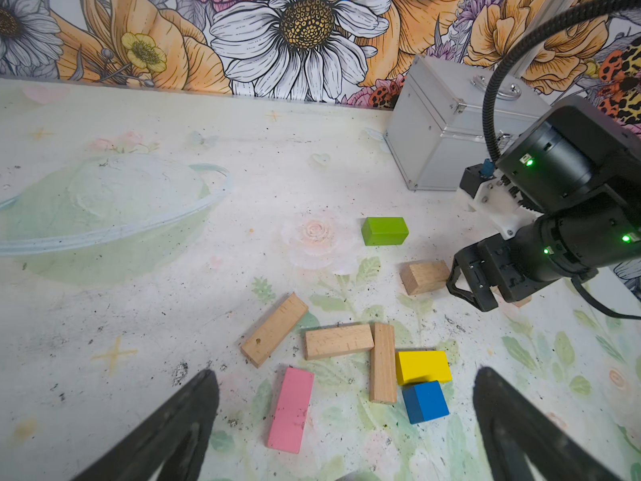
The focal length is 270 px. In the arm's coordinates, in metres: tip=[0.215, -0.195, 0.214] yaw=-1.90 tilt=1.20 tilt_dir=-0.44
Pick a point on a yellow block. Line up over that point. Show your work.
Yellow block: at (424, 365)
Spot straight below the gripper: (286, 444)
Gap right in the picture ≈ 0.143 m
Gap up in the picture ≈ 0.068 m
Picture right, in the arm's axes = (cos(yaw), sin(yaw)) = (cos(-1.90), sin(-1.90)) = (-0.323, -0.946)
Picture up, in the arm's axes = (-sin(yaw), cos(yaw)) = (0.946, -0.323)
Move = gap right × picture right + gap up × picture up = 0.143 × (-0.323, -0.946) + 0.068 × (0.946, -0.323) = (0.018, -0.157) m
New position = tip + move = (0.215, -0.195) + (0.018, -0.157) = (0.233, -0.352) m
Length of the move = √(0.018² + (-0.157)²) = 0.158 m
Lined up to begin with (within 0.02 m)? 0.158 ≥ 0.02, so no
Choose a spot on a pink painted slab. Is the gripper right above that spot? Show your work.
Pink painted slab: at (292, 409)
Spot straight below the gripper: (286, 444)
Gap right in the picture ≈ 0.001 m
Gap up in the picture ≈ 0.024 m
Picture right, in the arm's axes = (cos(yaw), sin(yaw)) = (cos(-1.90), sin(-1.90)) = (-0.323, -0.946)
Picture up, in the arm's axes = (-sin(yaw), cos(yaw)) = (0.946, -0.323)
Move = gap right × picture right + gap up × picture up = 0.001 × (-0.323, -0.946) + 0.024 × (0.946, -0.323) = (0.022, -0.009) m
New position = tip + move = (0.215, -0.195) + (0.022, -0.009) = (0.237, -0.204) m
Length of the move = √(0.022² + (-0.009)²) = 0.024 m
Lined up (within 0.02 m)? 0.024 ≥ 0.02, so no
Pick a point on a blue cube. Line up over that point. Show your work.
Blue cube: at (424, 401)
Spot straight below the gripper: (286, 444)
Gap right in the picture ≈ 0.128 m
Gap up in the picture ≈ 0.032 m
Picture right, in the arm's axes = (cos(yaw), sin(yaw)) = (cos(-1.90), sin(-1.90)) = (-0.323, -0.946)
Picture up, in the arm's axes = (-sin(yaw), cos(yaw)) = (0.946, -0.323)
Move = gap right × picture right + gap up × picture up = 0.128 × (-0.323, -0.946) + 0.032 × (0.946, -0.323) = (-0.011, -0.131) m
New position = tip + move = (0.215, -0.195) + (-0.011, -0.131) = (0.204, -0.326) m
Length of the move = √((-0.011)² + (-0.131)²) = 0.131 m
Lined up to begin with (within 0.02 m)? 0.131 ≥ 0.02, so no
